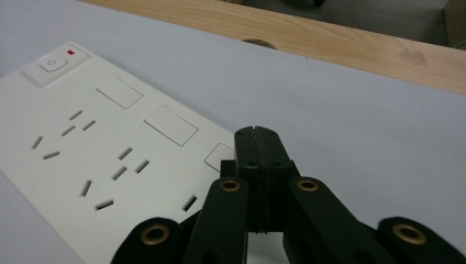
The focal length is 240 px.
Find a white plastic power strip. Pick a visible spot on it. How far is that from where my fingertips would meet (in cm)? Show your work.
Where the fingertips would meet: at (251, 145), depth: about 11.2 cm
White plastic power strip: at (112, 154), depth: about 12.1 cm
Forward = object depth - fingertip depth = 12.1 - 11.2 = 0.9 cm
Right of the fingertips: about -7.0 cm
Down from the fingertips: about 0.5 cm
Total distance = sqrt(forward^2 + right^2 + down^2) = sqrt(0.9^2 + (-7.0)^2 + 0.5^2) = 7.1 cm
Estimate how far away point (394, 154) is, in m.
0.146
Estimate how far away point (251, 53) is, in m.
0.206
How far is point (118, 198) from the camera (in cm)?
10.8
